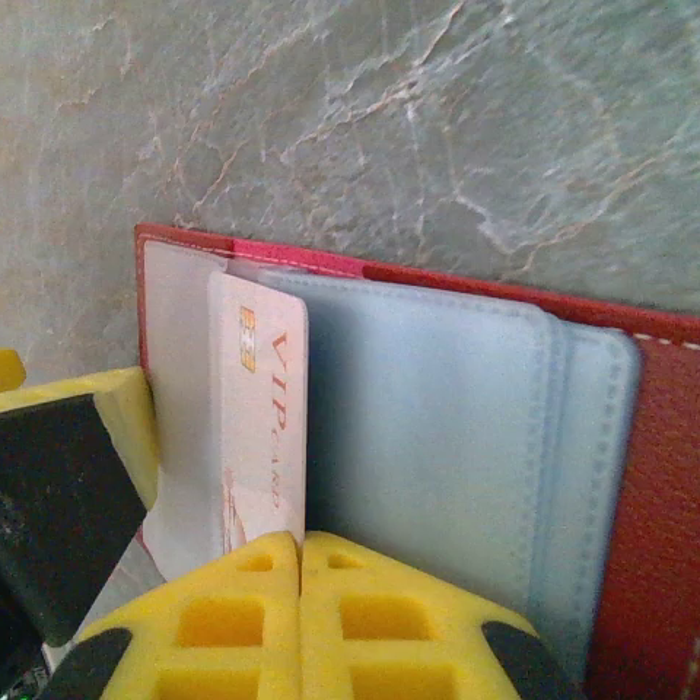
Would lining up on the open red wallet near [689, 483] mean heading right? yep
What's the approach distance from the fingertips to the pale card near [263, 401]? 2.0 centimetres
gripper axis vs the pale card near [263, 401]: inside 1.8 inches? yep
